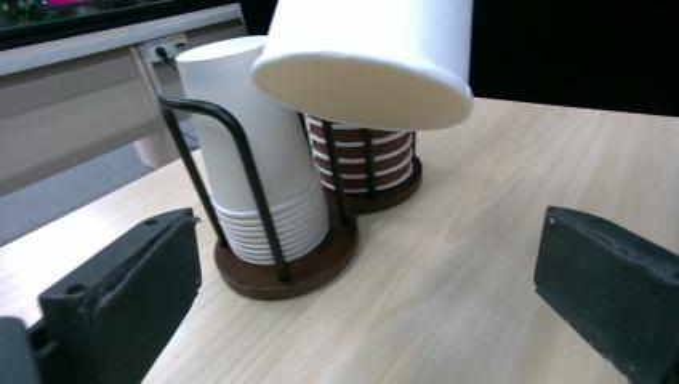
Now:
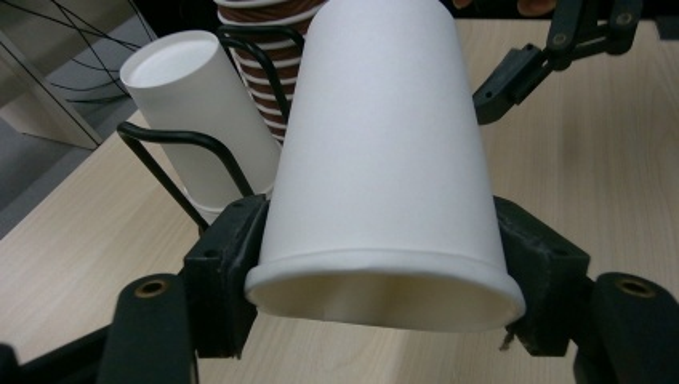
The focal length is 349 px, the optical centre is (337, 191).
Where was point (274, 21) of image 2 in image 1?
hidden
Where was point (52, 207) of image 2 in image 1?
[113, 199]
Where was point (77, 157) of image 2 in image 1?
hidden
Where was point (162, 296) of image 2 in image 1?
on the gripper
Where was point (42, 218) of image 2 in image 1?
[101, 206]
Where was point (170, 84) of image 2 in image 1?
[212, 60]
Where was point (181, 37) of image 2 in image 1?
[246, 38]
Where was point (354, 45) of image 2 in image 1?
out of view
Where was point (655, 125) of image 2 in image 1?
out of view
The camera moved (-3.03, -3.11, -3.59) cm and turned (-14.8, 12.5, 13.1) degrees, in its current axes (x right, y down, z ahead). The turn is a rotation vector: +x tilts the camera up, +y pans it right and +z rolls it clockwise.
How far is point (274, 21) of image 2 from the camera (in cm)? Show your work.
In image 1: hidden, so can't triangulate
Depth ≈ 22.2 cm
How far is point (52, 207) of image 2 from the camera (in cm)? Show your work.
In image 1: (113, 199)
Lens distortion: small
With the camera's turn undone = (113, 199) rotated by (14.8, -12.5, -13.1) degrees = (-18, 172)
Shift in x = -18 - 52 = -70 px
Pixels from centre = -18 - 337 = -355 px
Depth = (focal length · move right - pixels from centre · move ahead) / shift = (349 · (-3.03) - (-355) · (-3.59)) / (-70) = (-1057.47 - 1274.45) / (-70) = -2331.92 / (-70) = 33.3 cm
